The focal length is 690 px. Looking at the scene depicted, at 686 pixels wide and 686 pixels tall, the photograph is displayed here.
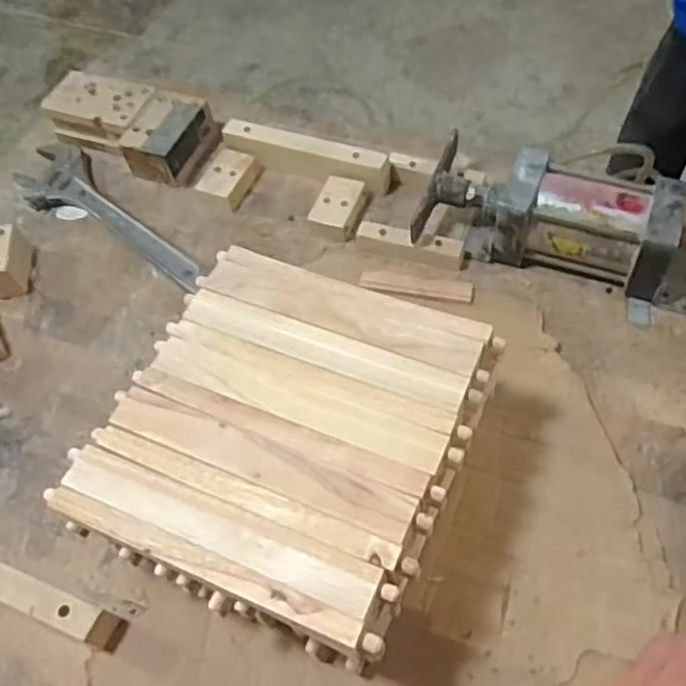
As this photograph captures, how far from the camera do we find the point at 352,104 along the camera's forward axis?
2138mm

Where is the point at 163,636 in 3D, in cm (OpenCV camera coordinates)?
(-15.4, 25.3, 61.7)

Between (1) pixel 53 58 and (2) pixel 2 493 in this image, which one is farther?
(1) pixel 53 58

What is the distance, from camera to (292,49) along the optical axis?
2315 mm

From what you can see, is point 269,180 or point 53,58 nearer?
point 269,180

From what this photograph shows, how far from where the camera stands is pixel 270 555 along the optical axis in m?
0.485

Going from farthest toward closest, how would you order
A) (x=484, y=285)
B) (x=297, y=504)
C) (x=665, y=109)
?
(x=665, y=109) → (x=484, y=285) → (x=297, y=504)

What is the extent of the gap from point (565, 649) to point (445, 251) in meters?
0.417

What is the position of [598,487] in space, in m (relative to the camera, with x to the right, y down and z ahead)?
(0.235, 0.133, 0.628)

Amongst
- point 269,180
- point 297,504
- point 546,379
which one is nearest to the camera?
point 297,504

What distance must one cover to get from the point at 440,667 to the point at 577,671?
11.0 cm

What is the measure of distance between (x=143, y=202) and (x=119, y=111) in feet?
0.416

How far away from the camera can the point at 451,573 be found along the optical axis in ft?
2.009

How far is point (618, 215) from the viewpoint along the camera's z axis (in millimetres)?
694

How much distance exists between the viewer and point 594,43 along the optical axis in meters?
2.194

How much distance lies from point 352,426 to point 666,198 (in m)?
0.417

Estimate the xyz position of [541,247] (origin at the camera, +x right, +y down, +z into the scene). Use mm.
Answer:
(217, -104, 741)

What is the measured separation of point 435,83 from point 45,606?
1.953 meters

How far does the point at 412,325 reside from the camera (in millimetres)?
570

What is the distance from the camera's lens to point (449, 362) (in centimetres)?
54.8

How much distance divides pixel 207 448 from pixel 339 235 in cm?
36.3

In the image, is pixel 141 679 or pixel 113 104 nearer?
pixel 141 679

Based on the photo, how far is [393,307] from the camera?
1.911 ft
